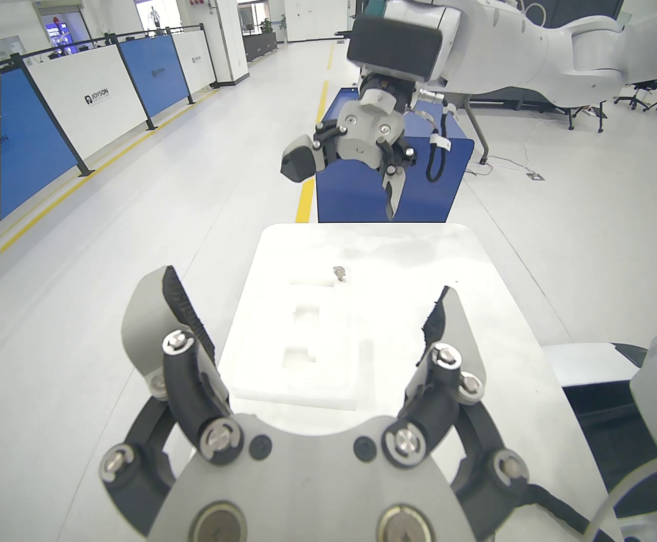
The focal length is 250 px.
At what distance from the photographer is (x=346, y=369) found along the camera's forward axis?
40.2cm

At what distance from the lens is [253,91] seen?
15.242ft

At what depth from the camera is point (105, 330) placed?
4.011ft

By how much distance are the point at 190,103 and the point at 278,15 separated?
3511mm

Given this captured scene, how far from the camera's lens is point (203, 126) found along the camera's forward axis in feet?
11.264

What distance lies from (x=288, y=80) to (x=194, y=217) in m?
4.842

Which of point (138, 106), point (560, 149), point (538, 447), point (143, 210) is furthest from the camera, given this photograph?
point (138, 106)

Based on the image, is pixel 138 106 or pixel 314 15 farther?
pixel 314 15

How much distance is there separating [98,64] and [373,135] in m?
4.244

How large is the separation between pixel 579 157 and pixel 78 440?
438.3 cm

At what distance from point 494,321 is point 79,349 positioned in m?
1.690

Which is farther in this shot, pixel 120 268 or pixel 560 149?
pixel 560 149

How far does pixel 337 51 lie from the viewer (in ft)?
18.930

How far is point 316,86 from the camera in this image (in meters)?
4.539

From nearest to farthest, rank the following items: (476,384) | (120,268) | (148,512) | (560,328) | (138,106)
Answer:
1. (148,512)
2. (476,384)
3. (560,328)
4. (120,268)
5. (138,106)

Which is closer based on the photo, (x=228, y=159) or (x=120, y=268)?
(x=120, y=268)

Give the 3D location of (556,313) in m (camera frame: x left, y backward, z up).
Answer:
(-1.238, -1.183, -0.193)

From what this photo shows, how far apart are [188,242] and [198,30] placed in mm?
5425

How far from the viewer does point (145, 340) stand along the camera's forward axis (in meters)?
0.078

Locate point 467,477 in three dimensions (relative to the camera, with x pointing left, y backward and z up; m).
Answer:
(-0.044, -0.065, -0.057)

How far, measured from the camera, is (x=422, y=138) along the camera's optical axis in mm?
602

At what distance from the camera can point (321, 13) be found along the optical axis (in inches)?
212.15

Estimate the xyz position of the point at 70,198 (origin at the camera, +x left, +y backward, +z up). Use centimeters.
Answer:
(243.0, -229.0, 77.2)
